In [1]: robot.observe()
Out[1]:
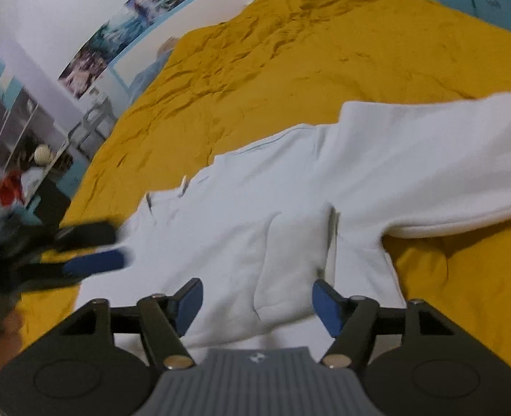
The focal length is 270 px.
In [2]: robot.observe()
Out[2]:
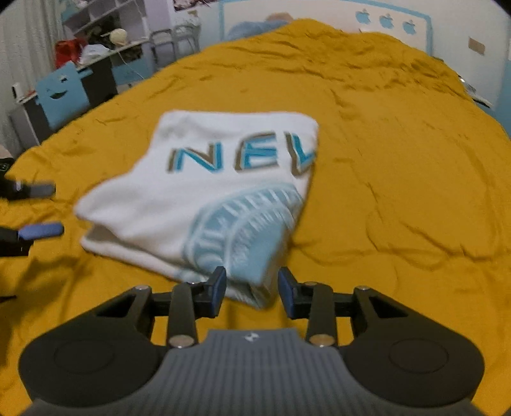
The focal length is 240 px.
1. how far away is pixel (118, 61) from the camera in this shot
The camera depth at pixel (118, 61) is 1.478 meters.
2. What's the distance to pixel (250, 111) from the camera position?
From the viewpoint of this photo, pixel (250, 111) is 0.496 meters away.
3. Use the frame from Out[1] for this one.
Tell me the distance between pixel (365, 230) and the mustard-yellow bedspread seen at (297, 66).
A straight line from pixel (365, 230) to the mustard-yellow bedspread seen at (297, 66) would be 0.496 meters long.
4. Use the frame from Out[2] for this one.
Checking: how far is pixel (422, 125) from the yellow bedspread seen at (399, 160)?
The actual distance between pixel (422, 125) and the yellow bedspread seen at (399, 160) is close to 0.200 meters.
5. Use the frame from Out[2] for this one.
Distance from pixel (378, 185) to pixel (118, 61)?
The segment joining pixel (118, 61) and pixel (378, 185) has a length of 2.184 meters.
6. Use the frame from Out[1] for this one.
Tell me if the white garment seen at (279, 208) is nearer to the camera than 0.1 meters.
nope
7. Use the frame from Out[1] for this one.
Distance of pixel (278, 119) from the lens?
Pixel (278, 119) sits 0.418 meters from the camera.
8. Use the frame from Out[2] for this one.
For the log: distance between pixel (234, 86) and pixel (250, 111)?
The estimated distance from pixel (250, 111) to pixel (234, 86) is 0.234 meters.
